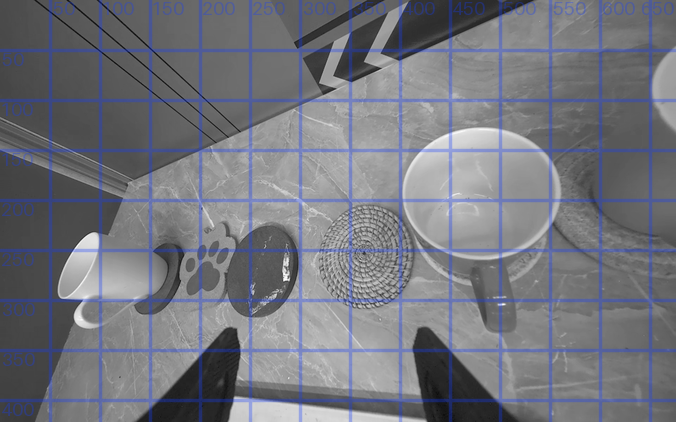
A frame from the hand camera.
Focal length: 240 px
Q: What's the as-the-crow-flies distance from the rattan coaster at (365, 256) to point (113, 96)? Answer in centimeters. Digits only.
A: 53.0
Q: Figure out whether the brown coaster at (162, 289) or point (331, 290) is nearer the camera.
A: point (331, 290)
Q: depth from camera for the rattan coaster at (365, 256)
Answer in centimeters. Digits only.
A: 25.8
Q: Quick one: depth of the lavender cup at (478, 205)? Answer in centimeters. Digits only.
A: 22.3
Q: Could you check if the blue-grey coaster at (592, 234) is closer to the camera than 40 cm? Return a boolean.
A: True
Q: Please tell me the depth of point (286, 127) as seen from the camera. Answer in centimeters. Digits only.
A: 41.4
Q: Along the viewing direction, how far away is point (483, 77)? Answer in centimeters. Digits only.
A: 28.4
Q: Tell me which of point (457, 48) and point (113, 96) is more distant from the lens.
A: point (113, 96)
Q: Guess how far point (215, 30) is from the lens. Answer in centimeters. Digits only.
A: 34.7
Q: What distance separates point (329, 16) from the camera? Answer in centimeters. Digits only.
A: 33.2
